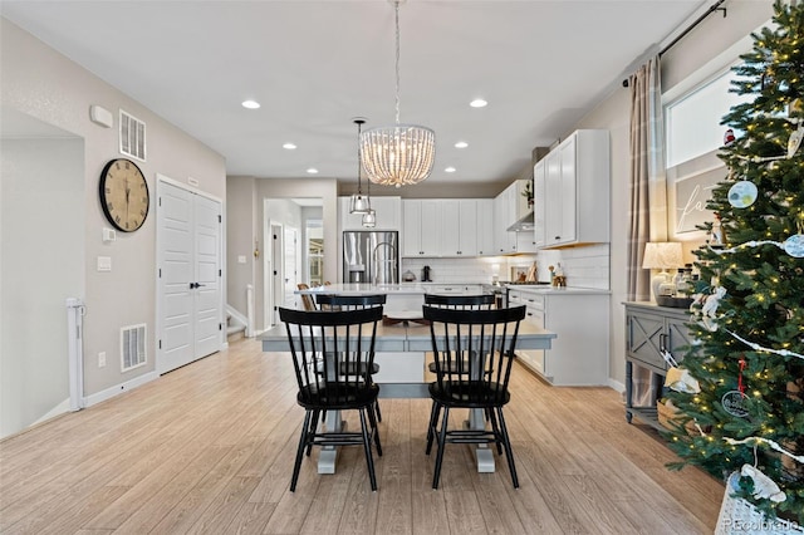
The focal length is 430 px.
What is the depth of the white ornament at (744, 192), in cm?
156.7
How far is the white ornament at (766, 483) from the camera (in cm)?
148.4
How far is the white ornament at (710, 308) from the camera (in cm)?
172.7
